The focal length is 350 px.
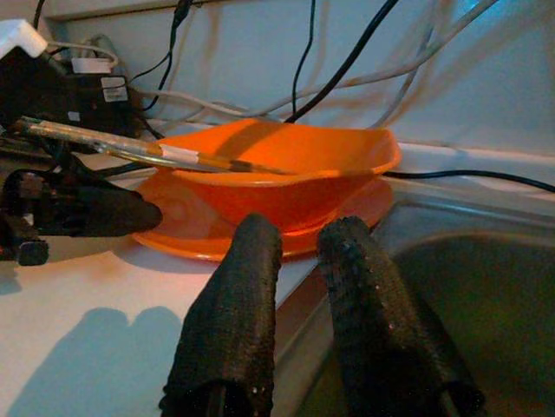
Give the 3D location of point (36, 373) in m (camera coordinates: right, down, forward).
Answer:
(-0.102, 0.073, 0.145)

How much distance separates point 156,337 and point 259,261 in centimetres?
11.5

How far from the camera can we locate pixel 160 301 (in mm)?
186

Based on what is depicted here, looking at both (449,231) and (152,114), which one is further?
(152,114)

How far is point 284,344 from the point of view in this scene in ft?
0.544

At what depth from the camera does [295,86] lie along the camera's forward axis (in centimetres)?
38.7

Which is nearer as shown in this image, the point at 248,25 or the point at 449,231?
the point at 449,231

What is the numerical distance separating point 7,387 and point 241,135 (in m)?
0.260

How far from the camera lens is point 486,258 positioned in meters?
0.269

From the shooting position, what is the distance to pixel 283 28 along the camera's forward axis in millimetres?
391

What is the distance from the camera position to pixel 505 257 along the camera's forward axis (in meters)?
0.267

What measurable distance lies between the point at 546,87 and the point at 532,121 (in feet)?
0.099

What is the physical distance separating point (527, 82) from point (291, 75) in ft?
0.761

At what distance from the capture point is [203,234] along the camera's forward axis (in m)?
0.230

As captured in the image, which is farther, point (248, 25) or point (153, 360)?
point (248, 25)

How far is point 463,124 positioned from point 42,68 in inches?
13.78

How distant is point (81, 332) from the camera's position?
165 millimetres

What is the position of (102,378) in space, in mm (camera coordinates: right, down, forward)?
(-73, 74, 143)

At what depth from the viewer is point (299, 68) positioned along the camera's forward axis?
1.274 ft

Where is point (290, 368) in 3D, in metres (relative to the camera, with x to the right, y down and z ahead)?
(0.006, 0.075, 0.153)

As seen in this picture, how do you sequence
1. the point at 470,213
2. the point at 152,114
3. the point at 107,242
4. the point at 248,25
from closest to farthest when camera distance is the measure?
the point at 107,242, the point at 470,213, the point at 248,25, the point at 152,114

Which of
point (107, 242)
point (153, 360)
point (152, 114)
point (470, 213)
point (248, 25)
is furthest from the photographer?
point (152, 114)
